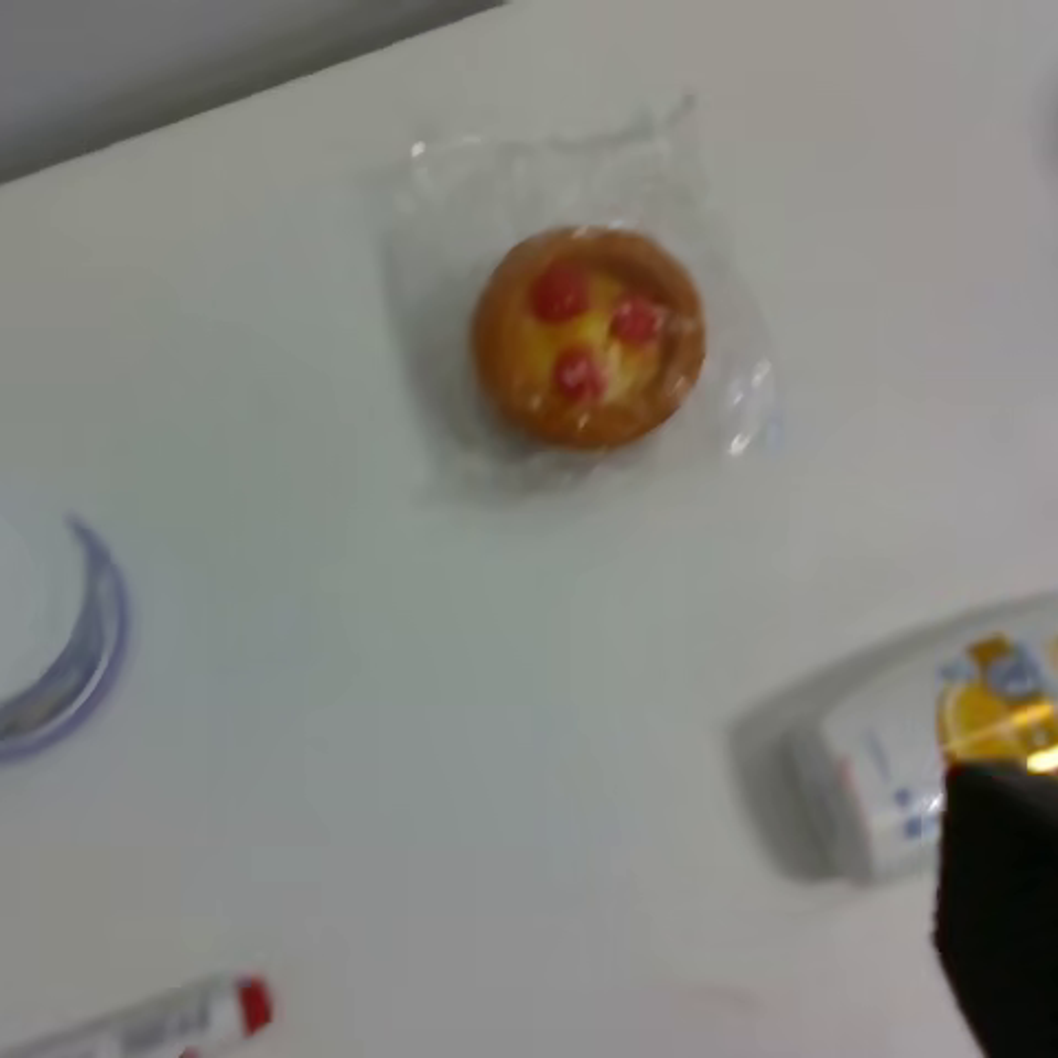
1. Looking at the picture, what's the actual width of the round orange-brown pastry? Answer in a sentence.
The real-world width of the round orange-brown pastry is close to 2.8 inches.
